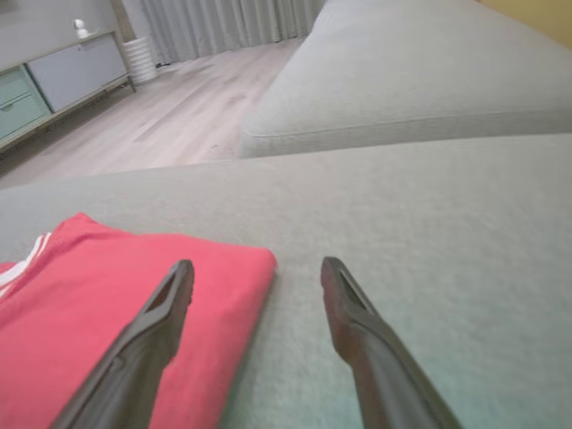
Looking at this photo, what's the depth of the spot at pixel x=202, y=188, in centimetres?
Around 30.5 centimetres
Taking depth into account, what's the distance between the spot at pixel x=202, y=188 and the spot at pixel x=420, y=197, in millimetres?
Around 189 millimetres
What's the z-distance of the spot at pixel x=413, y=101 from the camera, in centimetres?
Around 48.1 centimetres
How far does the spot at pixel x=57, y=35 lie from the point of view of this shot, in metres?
Around 2.385 metres
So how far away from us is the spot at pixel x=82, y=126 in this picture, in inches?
Around 88.4 inches
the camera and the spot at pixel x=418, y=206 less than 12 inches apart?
Yes
